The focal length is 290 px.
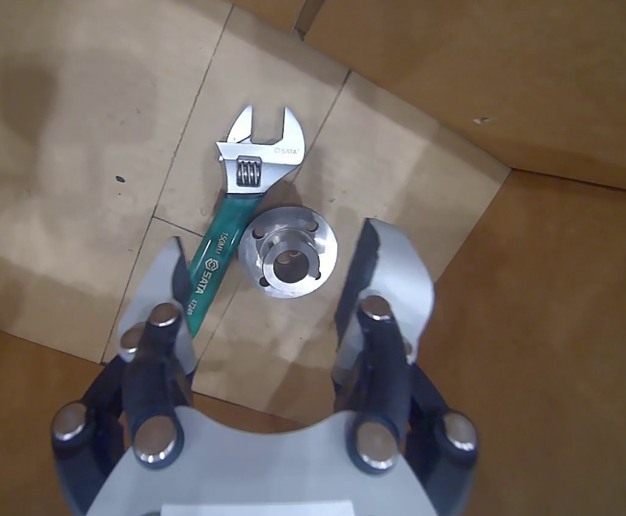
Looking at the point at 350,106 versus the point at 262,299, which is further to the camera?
the point at 262,299

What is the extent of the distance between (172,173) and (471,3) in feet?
0.452

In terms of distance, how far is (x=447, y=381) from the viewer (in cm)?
16.8

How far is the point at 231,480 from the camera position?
0.052m

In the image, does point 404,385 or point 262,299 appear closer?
point 404,385

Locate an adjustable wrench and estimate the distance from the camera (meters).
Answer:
[228,229], 0.150 meters

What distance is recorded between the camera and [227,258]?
15.6 centimetres

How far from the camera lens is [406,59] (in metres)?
0.110

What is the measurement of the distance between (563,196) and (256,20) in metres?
0.170

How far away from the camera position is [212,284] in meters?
0.160

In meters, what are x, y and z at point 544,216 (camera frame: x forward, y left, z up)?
(0.153, -0.115, 0.020)

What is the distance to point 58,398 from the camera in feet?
0.475

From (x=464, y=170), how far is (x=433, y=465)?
0.156m

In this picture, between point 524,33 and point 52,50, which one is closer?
point 524,33

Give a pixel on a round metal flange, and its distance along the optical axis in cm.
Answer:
(289, 280), 15.8 cm

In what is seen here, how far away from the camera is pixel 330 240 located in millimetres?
162

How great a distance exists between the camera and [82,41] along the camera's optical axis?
0.368 feet

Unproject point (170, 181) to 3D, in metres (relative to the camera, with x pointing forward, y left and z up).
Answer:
(0.145, 0.077, 0.040)

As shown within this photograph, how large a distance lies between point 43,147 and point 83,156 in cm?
2.0
